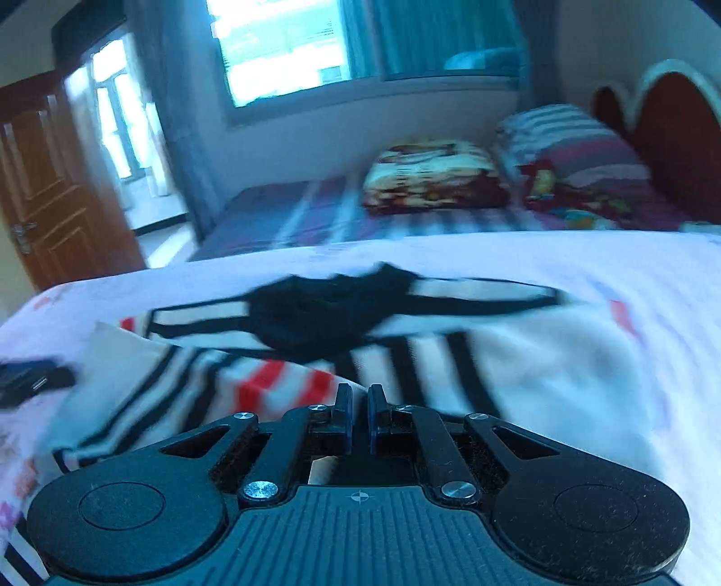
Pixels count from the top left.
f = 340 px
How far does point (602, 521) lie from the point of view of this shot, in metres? 0.04
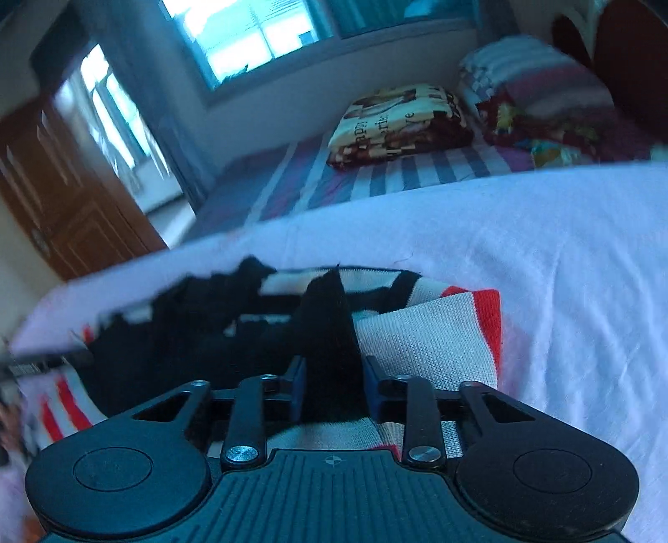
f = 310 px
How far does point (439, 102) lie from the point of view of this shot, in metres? 0.91
